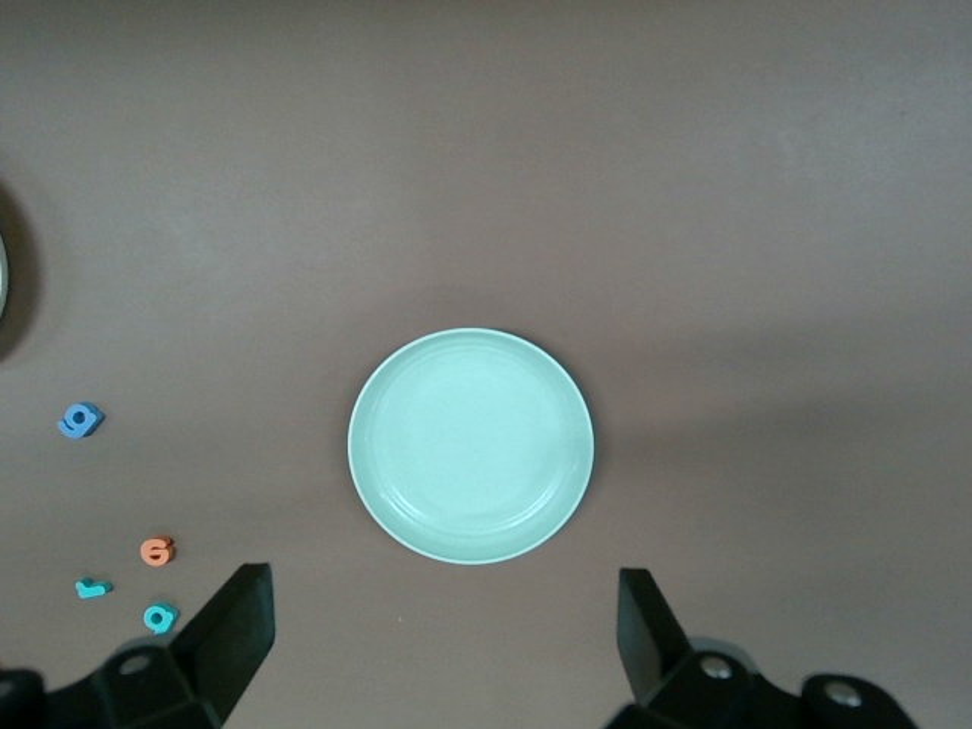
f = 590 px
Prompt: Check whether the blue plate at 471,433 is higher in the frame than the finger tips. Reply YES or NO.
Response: YES.

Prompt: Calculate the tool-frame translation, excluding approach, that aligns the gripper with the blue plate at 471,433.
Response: Left 0.001 m; down 0.035 m.

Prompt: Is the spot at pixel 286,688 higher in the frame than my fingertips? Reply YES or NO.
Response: NO.

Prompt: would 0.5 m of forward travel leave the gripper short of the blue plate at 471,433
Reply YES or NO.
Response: NO.

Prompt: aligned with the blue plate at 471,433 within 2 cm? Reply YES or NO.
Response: NO.

